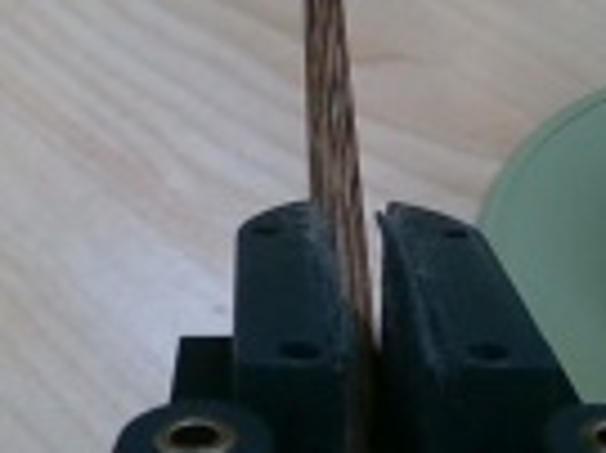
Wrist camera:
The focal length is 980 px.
* **camera-to-green saucer at (594, 199) distance (cm):** 22
* **the spot at pixel (567, 11) depth (from camera) (cm):** 27
* **real distance the green saucer at (594, 199) to the spot at pixel (478, 127) (cm):** 3
* **closest between the spot at pixel (83, 60) and the spot at pixel (177, 244):** spot at pixel (177, 244)
